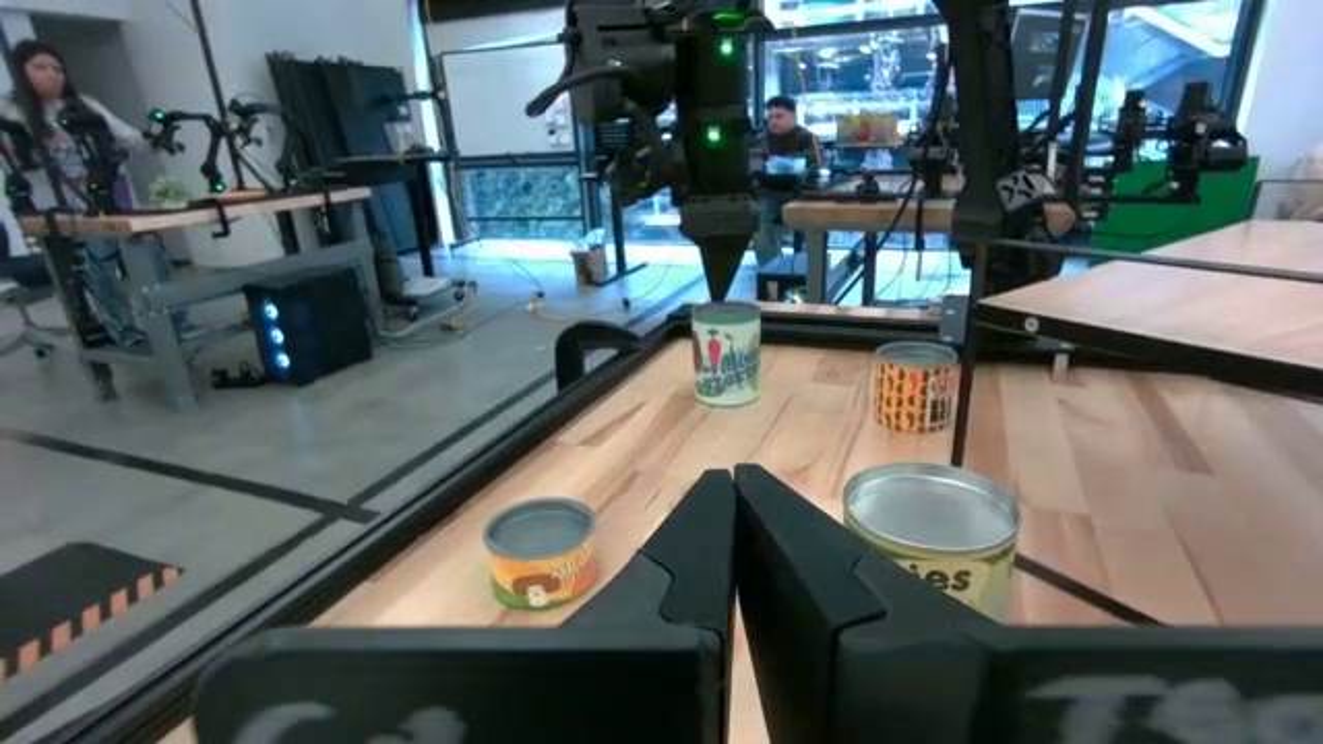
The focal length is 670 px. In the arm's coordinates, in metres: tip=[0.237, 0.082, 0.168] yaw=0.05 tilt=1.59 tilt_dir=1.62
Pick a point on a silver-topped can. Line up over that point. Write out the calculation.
Silver-topped can: at (933, 532)
Where the gripper would land: below the image
Gap right in the image ≈ 0.085 m
Gap up in the image ≈ 0.123 m
Image right, in the arm's axes = (cos(yaw), sin(yaw)) = (cos(0.05), sin(0.05)) = (0.999, 0.050)
Image up, in the arm's axes = (-sin(yaw), cos(yaw)) = (-0.050, 0.999)
Move = gap right × image right + gap up × image up = 0.085 × (0.999, 0.050) + 0.123 × (-0.050, 0.999) = (0.079, 0.127) m
Goal = tip + move = (0.237, 0.082) + (0.079, 0.127) = (0.316, 0.209) m
Length of the move = √(0.079² + 0.127²) = 0.150 m
Lined up before moving (within 0.02 m)? 0.150 ≥ 0.02, so no
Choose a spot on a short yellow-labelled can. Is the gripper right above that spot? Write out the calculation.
Short yellow-labelled can: at (542, 556)
Where the gripper would land: below the image
Gap right in the image ≈ -0.084 m
Gap up in the image ≈ 0.208 m
Image right, in the arm's axes = (cos(yaw), sin(yaw)) = (cos(0.05), sin(0.05)) = (0.999, 0.050)
Image up, in the arm's axes = (-sin(yaw), cos(yaw)) = (-0.050, 0.999)
Move = gap right × image right + gap up × image up = -0.084 × (0.999, 0.050) + 0.208 × (-0.050, 0.999) = (-0.094, 0.204) m
Goal = tip + move = (0.237, 0.082) + (-0.094, 0.204) = (0.143, 0.286) m
Length of the move = √((-0.094)² + 0.204²) = 0.225 m
Lined up (within 0.02 m)? 0.225 ≥ 0.02, so no
